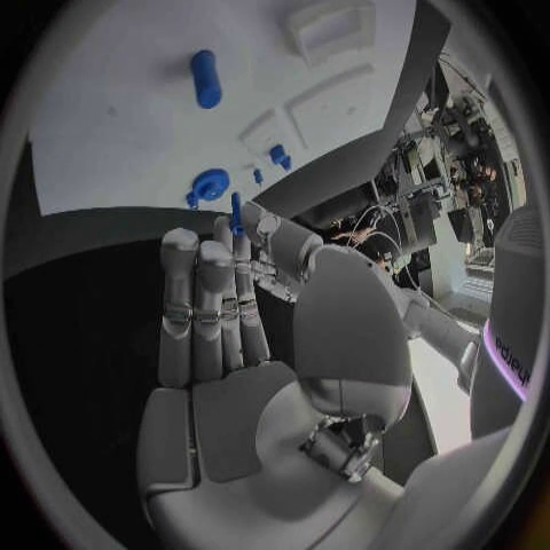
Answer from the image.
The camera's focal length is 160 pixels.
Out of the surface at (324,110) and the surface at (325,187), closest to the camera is the surface at (324,110).
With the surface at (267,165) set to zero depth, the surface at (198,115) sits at -13.7cm.
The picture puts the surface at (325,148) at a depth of 24.6cm.
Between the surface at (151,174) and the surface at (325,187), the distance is 49.5cm.
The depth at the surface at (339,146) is 24.6cm.
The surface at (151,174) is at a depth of 14.2cm.
